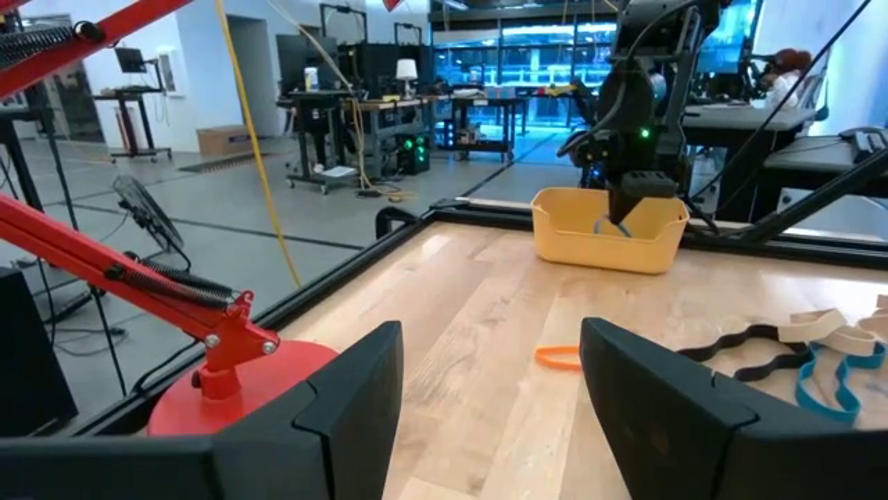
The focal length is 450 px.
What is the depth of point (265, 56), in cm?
502.2
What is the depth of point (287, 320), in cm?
47.0
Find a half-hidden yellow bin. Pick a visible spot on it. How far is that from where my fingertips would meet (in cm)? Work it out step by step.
Where the fingertips would meet: at (489, 333), depth ≈ 11.0 cm
Half-hidden yellow bin: at (569, 207), depth ≈ 71.0 cm
Forward = object depth − fingertip depth = 71.0 − 11.0 = 60.0 cm
Right of the fingertips ≈ 18.2 cm
Down from the fingertips ≈ -9.3 cm
Distance = √(forward² + right² + down²) = √(60.0² + 18.2² + (-9.3)²) = 63.4 cm
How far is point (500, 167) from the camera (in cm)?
462.3
